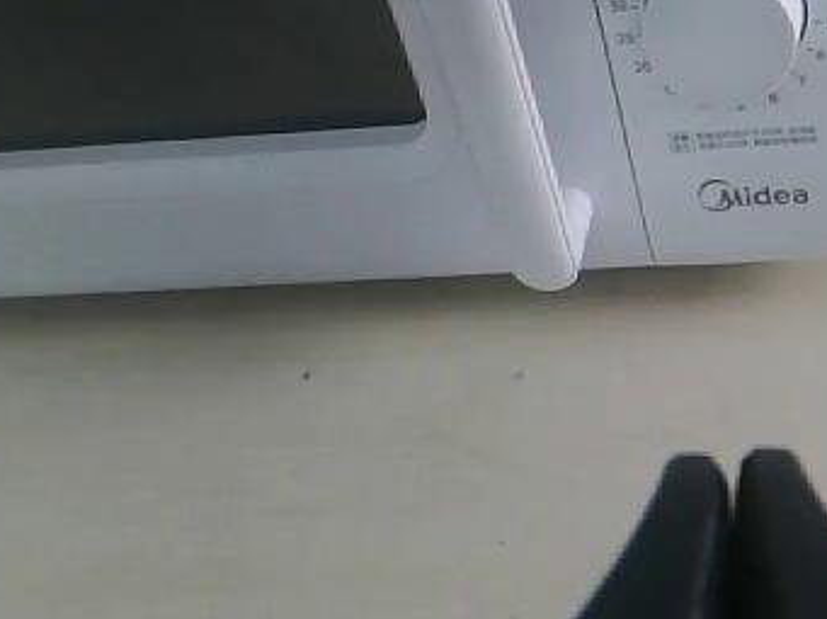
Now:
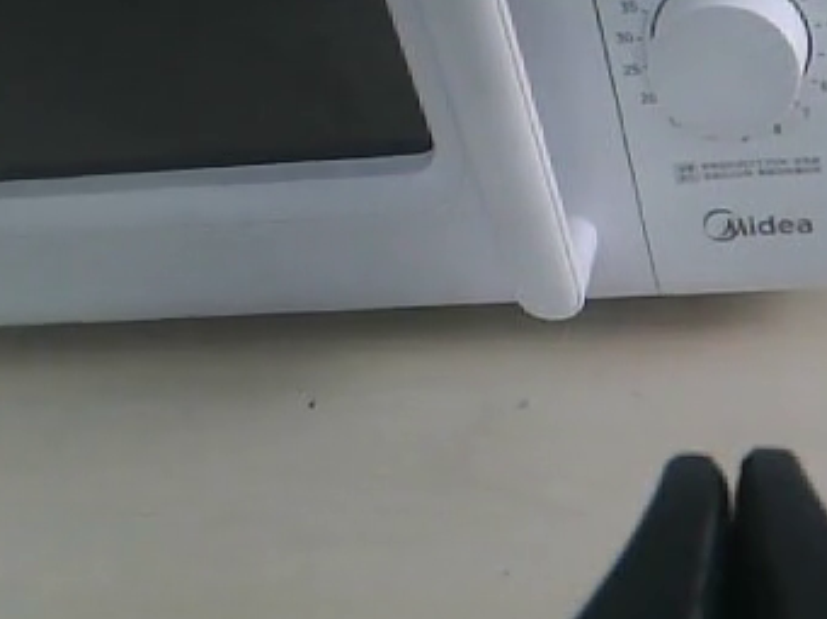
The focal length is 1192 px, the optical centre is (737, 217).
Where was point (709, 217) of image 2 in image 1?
[704, 187]
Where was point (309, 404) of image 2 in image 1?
[303, 376]
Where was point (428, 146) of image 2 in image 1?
[420, 117]
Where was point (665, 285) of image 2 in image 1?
[661, 256]
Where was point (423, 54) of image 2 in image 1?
[414, 22]
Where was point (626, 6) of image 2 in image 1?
out of view
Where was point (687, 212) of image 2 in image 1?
[682, 182]
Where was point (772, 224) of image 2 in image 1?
[768, 194]
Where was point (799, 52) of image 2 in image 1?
[794, 19]
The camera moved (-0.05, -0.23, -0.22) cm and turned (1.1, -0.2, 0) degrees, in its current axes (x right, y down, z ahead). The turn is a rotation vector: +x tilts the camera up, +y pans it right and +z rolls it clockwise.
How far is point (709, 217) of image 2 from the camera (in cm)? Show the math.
In image 1: (704, 187)
Lens distortion: small
With the camera's turn undone = (704, 187) rotated by (-1.1, 0.2, 0) degrees = (708, 210)
Shift in y = 210 - 217 = -7 px, too small to triangulate
Depth by eye: about 38.5 cm
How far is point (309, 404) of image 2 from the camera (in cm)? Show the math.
In image 1: (303, 376)
Lens distortion: small
With the camera's turn undone = (303, 376) rotated by (-1.1, 0.2, 0) degrees = (307, 399)
Shift in y = 399 - 404 = -5 px, too small to triangulate
Depth by eye: about 41.9 cm
